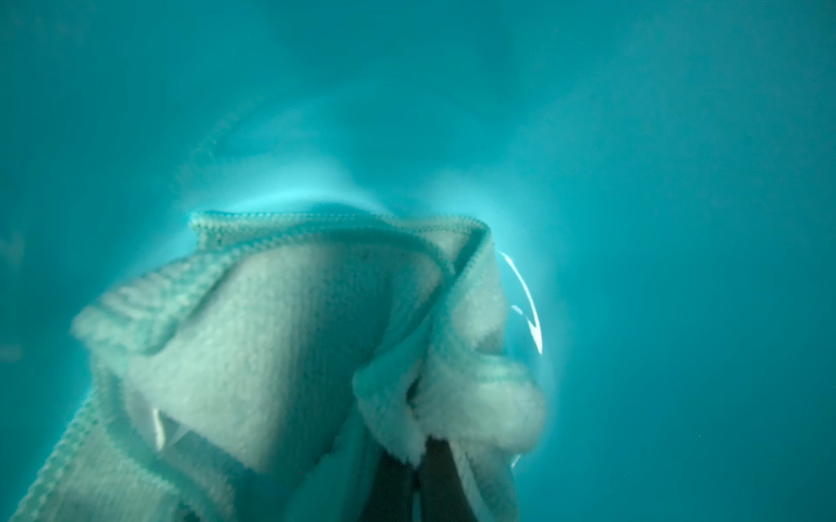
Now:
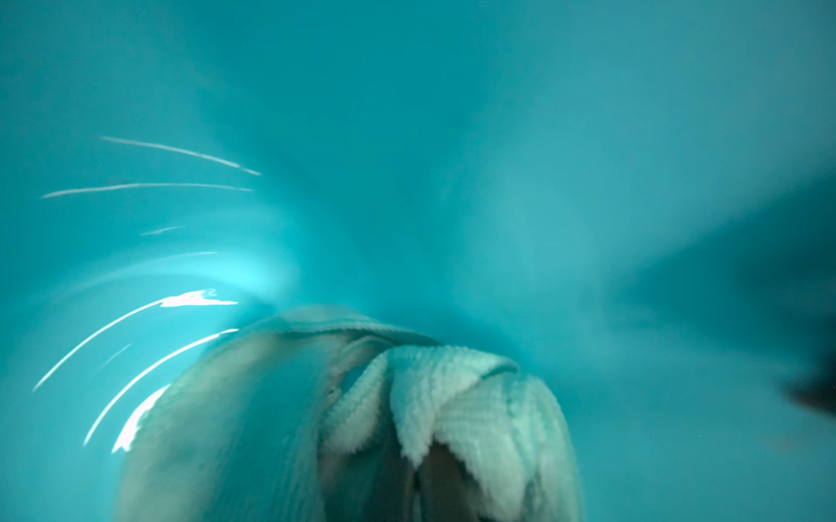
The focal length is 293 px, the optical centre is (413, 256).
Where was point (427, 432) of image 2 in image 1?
moved
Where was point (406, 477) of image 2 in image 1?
on the gripper
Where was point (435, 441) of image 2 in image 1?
moved
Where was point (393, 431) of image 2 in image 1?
moved
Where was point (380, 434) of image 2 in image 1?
moved
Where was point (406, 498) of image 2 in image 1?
on the gripper
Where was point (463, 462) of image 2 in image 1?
moved
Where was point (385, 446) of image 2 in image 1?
moved
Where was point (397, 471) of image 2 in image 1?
on the gripper
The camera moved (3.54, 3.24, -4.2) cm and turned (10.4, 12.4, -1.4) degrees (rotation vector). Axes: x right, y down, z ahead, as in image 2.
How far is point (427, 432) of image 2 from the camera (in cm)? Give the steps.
Same point in image 1: it moved, so can't triangulate
Depth by eye ~ 7.4 cm
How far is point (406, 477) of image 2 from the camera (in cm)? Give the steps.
Same point in image 1: it moves with the camera, so can't triangulate
Depth by eye ~ 6.7 cm
